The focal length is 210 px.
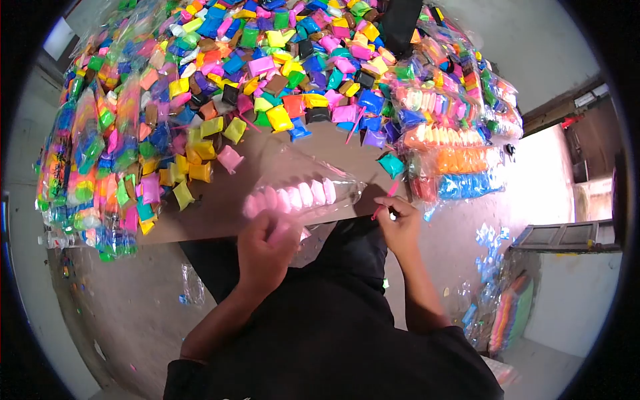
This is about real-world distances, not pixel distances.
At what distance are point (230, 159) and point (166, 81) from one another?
307mm

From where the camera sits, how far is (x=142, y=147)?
369 mm

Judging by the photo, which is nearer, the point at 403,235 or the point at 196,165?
the point at 403,235

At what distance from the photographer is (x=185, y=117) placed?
1.369 feet

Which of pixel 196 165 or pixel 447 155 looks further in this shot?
pixel 196 165

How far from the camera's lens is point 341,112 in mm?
475

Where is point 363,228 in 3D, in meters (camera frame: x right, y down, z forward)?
(0.127, 0.080, 0.535)

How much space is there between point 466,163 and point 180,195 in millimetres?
669

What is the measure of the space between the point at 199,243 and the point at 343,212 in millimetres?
379

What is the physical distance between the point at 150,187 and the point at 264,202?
0.30 m

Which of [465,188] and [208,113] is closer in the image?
[465,188]

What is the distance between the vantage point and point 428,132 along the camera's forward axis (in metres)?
0.41

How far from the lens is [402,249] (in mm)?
350

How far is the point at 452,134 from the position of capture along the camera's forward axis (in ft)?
1.35

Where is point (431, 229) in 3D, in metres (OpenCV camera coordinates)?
(0.749, 0.196, 1.172)

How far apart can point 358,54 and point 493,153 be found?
1.512 feet

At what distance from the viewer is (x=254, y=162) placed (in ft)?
1.53

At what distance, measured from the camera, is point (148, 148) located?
37.6 centimetres

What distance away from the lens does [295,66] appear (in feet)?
1.54

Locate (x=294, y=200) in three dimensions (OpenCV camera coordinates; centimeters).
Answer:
(-4.4, 0.3, 42.2)

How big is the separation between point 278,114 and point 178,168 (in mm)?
269
